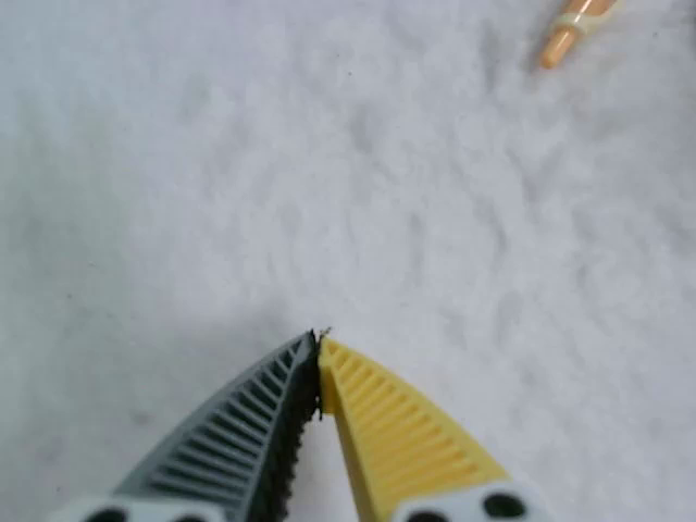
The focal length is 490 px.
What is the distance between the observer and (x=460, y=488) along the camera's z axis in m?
0.08

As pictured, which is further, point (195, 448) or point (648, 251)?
point (648, 251)

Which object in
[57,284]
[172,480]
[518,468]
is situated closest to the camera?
[172,480]

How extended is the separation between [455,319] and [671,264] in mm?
64

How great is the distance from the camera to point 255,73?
16.7cm

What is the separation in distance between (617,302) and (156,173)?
0.15 metres

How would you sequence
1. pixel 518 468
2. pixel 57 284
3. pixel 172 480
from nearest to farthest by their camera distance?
pixel 172 480, pixel 518 468, pixel 57 284

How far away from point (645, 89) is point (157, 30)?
0.536 ft

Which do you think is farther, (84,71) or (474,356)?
(84,71)

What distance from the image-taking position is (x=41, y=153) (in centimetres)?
16.8

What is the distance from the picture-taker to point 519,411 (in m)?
0.14

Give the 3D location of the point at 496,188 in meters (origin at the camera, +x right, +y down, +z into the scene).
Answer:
(0.045, -0.022, 0.152)

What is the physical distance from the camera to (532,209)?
0.490 ft

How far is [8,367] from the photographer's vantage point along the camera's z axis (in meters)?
0.15

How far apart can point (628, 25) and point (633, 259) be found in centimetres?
7.6

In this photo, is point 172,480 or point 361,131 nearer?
point 172,480

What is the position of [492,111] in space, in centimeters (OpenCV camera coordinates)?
(4.5, -4.7, 15.6)

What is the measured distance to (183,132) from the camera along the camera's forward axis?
6.50 inches

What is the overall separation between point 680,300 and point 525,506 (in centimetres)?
10.0

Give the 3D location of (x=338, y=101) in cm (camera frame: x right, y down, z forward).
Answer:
(-0.3, -5.2, 16.2)

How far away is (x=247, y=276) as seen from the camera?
0.15 metres

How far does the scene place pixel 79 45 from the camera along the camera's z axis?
0.17 metres

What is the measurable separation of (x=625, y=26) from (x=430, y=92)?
0.07 metres
